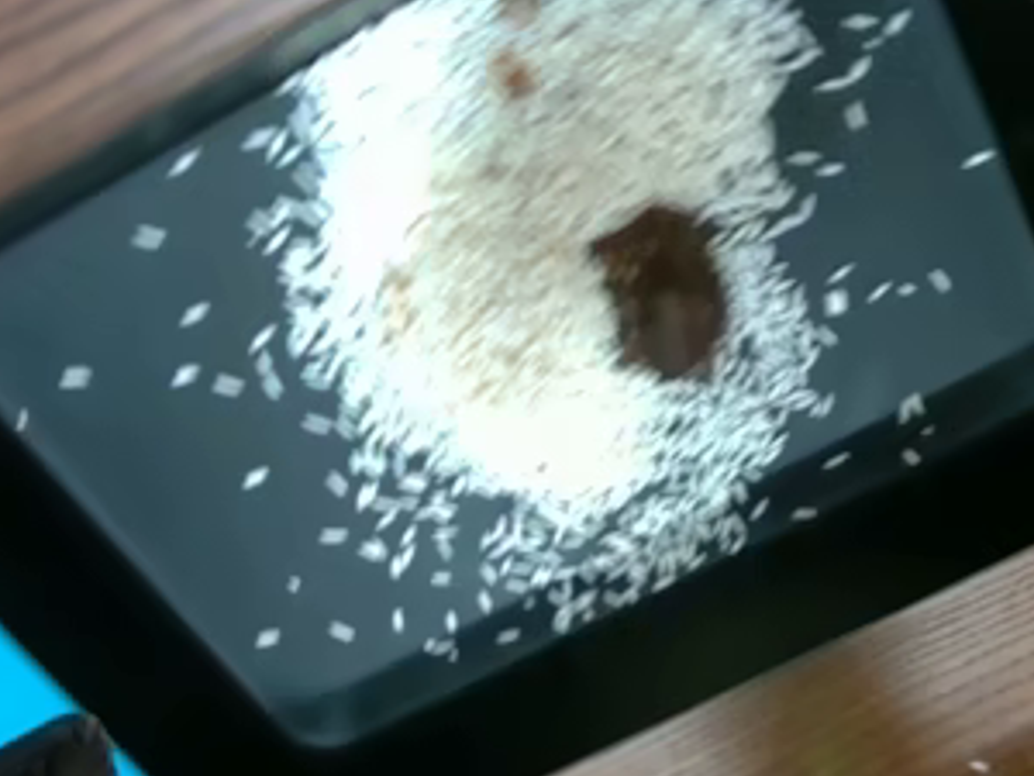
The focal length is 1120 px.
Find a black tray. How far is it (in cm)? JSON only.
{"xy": [318, 743], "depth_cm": 32.8}
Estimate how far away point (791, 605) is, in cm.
29.9
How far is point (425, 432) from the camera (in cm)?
29.2
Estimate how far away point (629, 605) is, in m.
0.319
